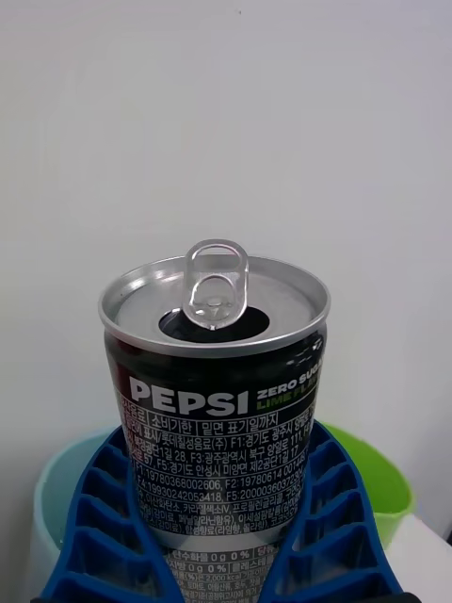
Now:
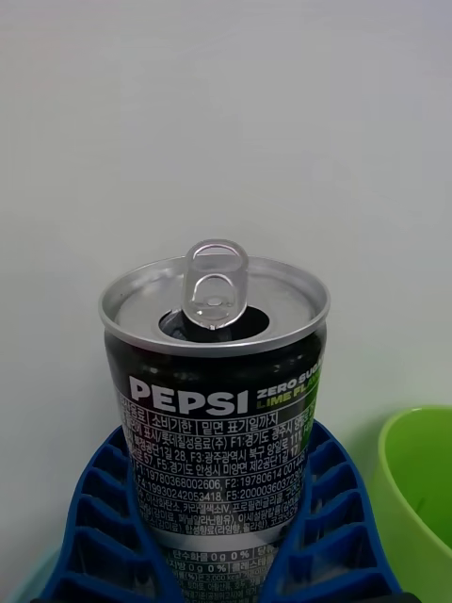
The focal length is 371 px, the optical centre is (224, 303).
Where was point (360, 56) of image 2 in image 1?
[279, 208]
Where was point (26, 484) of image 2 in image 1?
[56, 407]
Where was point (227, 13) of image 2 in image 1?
[225, 182]
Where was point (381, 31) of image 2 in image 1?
[290, 200]
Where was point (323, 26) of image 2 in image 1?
[264, 194]
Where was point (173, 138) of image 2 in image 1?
[190, 227]
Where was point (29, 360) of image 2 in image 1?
[89, 324]
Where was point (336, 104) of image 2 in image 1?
[266, 227]
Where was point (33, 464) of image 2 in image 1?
[65, 394]
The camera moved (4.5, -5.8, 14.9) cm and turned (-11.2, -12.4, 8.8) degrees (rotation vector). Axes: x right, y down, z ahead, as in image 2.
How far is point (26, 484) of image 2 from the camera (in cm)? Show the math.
In image 1: (56, 407)
Lens distortion: small
With the camera's turn undone = (56, 407) rotated by (11.2, 12.4, -8.8) degrees = (160, 344)
Shift in y = 344 - 484 = -140 px
Pixels from centre = 344 - 303 = 41 px
Depth = (focal length * move down - pixels from centre * move ahead) / shift = (371 * (-5.8) - 41 * 14.9) / (-140) = (-2151.8 - 610.9) / (-140) = -2762.7 / (-140) = 19.7 cm
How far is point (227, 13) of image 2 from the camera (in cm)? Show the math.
In image 1: (225, 182)
Lens distortion: small
With the camera's turn undone = (225, 182) rotated by (11.2, 12.4, -8.8) degrees = (283, 87)
Shift in y = 87 - 13 = 74 px
Pixels from centre = 87 - 303 = -216 px
Depth = (focal length * move down - pixels from centre * move ahead) / shift = (371 * (-5.8) - (-216) * 14.9) / 74 = (-2151.8 - (-3218.4)) / 74 = 1066.6 / 74 = 14.4 cm
